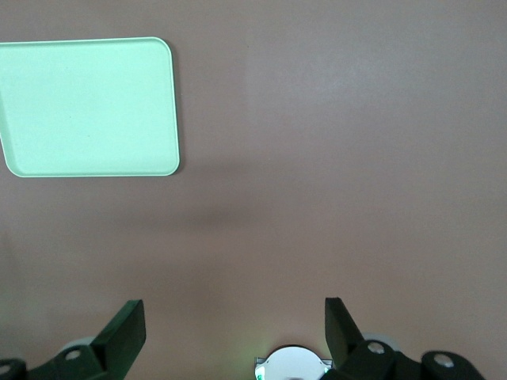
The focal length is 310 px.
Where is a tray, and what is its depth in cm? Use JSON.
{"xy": [88, 107], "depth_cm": 61.4}
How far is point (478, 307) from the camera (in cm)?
66.2
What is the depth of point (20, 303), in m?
0.74
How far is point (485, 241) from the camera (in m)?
0.63
